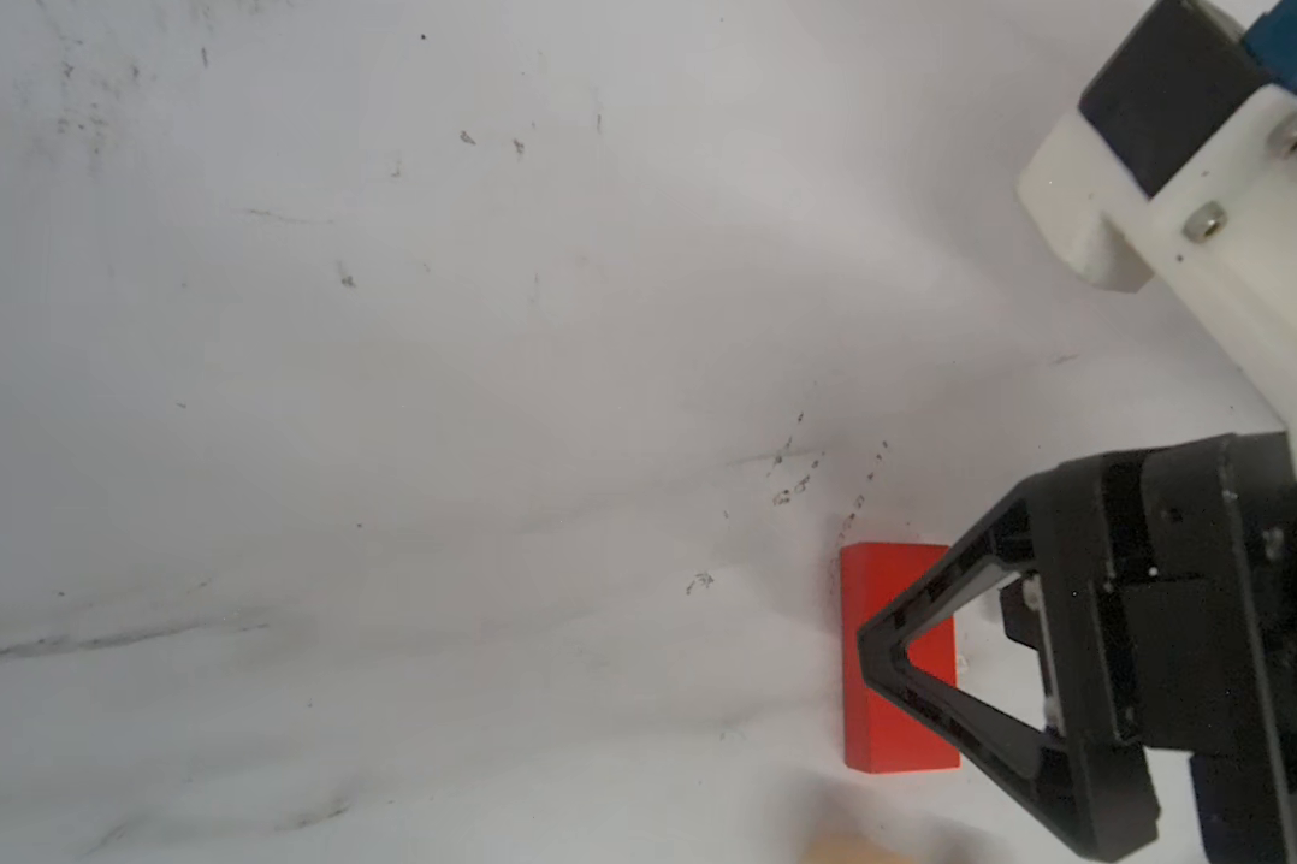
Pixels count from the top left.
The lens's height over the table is 21.3cm.
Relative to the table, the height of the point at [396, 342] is 0.0cm.
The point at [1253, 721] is 12.4cm above the table.
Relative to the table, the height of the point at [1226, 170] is 11.5cm.
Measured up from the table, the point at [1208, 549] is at 12.3cm.
